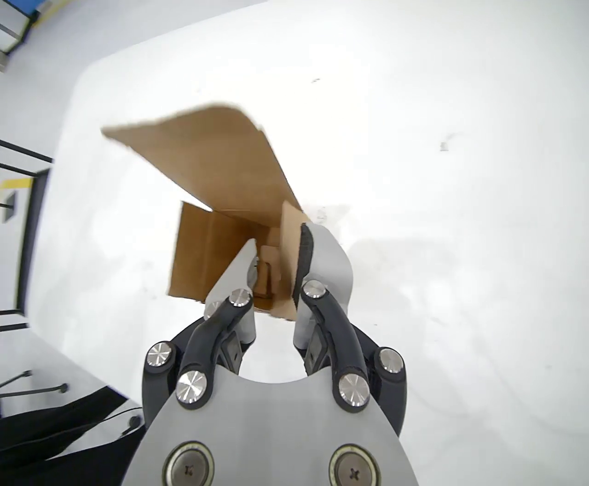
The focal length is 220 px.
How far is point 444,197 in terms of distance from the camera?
19.1 centimetres

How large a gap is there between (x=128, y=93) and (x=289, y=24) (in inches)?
11.71

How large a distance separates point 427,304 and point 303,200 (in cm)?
15.5

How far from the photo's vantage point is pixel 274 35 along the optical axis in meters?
0.282

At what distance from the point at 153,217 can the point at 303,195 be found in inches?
8.66

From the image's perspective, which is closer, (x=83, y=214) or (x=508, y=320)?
(x=508, y=320)

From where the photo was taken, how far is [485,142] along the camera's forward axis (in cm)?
18.2

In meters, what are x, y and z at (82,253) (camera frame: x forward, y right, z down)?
(0.364, -0.331, 0.025)

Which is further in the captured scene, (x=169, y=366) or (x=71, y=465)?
(x=71, y=465)

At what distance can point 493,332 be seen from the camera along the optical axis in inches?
6.50

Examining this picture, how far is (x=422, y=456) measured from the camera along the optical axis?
17.1cm

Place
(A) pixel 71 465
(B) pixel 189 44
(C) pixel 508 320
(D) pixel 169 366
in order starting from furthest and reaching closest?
(A) pixel 71 465 → (B) pixel 189 44 → (C) pixel 508 320 → (D) pixel 169 366

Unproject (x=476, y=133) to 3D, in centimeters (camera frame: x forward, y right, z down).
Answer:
(18.6, 18.3, -9.7)

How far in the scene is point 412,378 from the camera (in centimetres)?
18.4

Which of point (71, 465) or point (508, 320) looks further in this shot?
point (71, 465)

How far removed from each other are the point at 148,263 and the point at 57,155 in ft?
1.195

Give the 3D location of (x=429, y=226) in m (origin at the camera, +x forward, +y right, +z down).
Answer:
(0.194, 0.136, -0.010)

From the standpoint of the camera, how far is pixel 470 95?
0.190 m

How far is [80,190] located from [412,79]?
529mm

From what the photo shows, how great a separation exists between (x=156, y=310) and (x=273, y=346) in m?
0.171

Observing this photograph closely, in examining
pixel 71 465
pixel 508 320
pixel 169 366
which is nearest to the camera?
pixel 169 366

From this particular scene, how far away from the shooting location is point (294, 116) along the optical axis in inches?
10.15

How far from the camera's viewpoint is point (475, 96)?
0.618 ft
